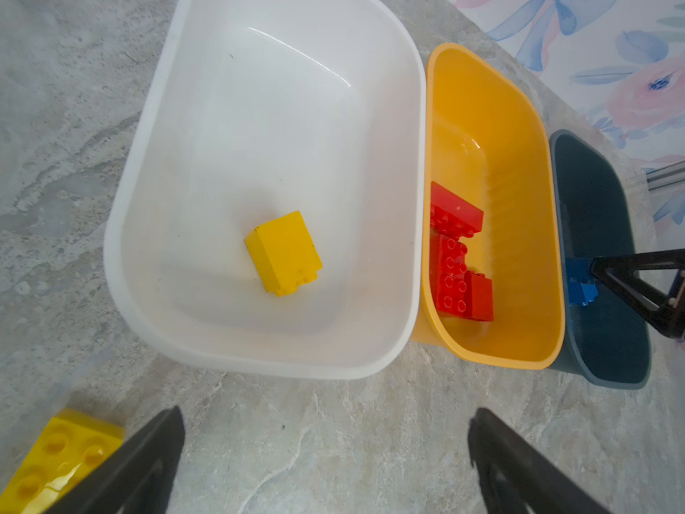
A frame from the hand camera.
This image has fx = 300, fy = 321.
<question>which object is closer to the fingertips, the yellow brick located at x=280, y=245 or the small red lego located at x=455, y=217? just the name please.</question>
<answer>yellow brick</answer>
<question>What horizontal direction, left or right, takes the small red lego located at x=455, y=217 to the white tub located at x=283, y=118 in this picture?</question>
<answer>left</answer>
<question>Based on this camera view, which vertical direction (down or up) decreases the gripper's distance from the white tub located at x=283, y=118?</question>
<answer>up</answer>
